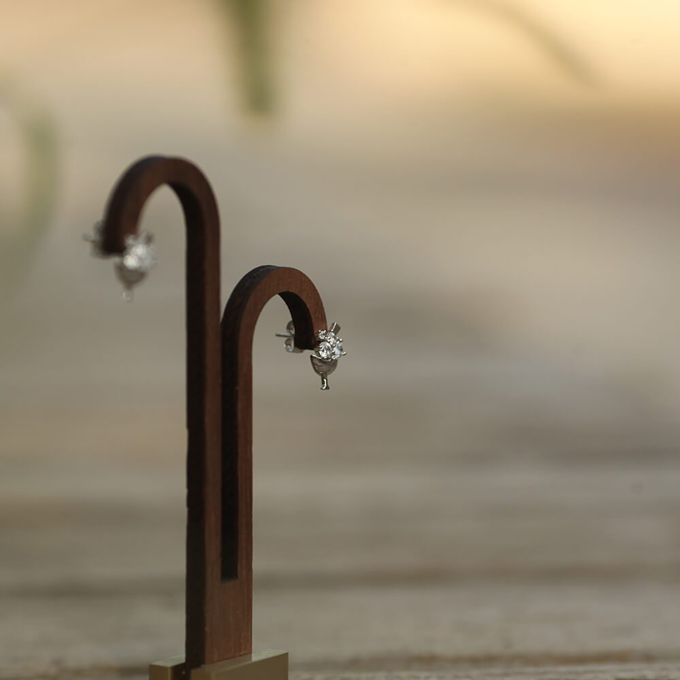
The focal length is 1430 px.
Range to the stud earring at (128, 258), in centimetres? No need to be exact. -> 23cm
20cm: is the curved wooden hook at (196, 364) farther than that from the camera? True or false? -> true
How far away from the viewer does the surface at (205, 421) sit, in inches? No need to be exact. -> 10in
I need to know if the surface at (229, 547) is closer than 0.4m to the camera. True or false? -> true
